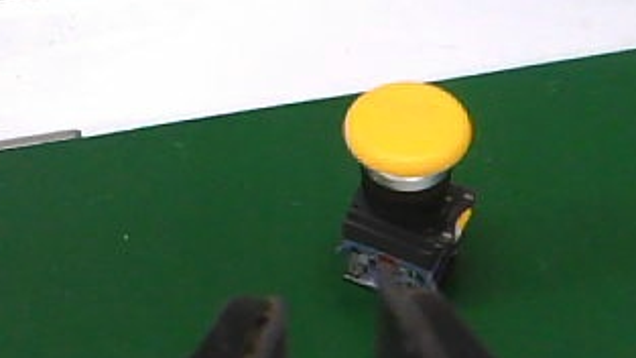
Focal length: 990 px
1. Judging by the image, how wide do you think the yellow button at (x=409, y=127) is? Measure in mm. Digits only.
38
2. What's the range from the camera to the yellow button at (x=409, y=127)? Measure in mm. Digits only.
300
